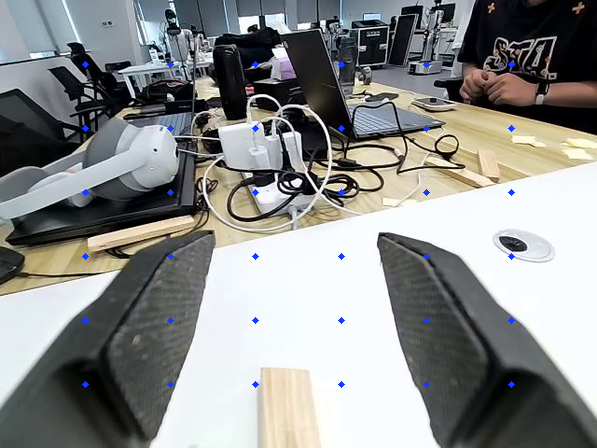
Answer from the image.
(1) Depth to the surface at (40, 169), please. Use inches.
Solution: 16.9 inches.
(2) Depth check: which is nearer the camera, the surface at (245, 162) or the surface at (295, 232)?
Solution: The surface at (295, 232).
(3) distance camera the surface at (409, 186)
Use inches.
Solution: 16.1 inches.
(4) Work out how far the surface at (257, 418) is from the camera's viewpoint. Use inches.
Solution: 7.2 inches.
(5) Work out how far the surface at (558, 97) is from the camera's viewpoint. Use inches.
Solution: 27.7 inches.
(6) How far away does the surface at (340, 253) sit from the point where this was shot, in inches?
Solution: 11.8 inches.
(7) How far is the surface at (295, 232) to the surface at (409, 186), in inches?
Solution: 7.7 inches.
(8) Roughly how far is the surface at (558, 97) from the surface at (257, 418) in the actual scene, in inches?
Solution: 38.3 inches.
